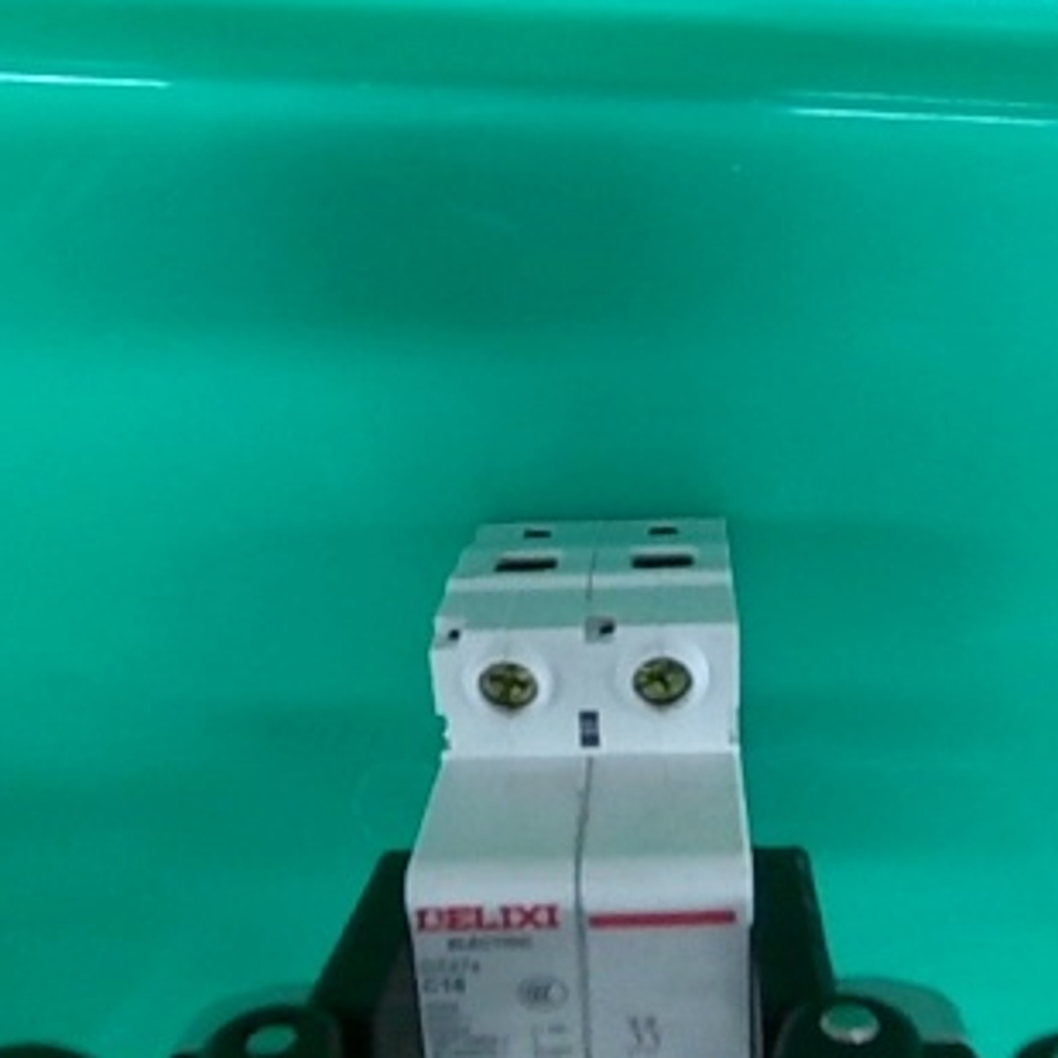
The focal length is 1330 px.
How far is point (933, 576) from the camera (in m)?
0.197
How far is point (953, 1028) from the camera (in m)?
0.150
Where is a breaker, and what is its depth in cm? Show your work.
Pixel: (583, 861)
Edges: (408, 891), (750, 881)
Apparent span = sqrt((750 - 408)^2 + (891 - 881)^2) = 342 px
Actual span: about 3.6 cm
Depth = focal length * actual span / apparent span = 1330 * 3.6 / 342 = 14.0 cm
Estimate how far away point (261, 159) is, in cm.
18.0
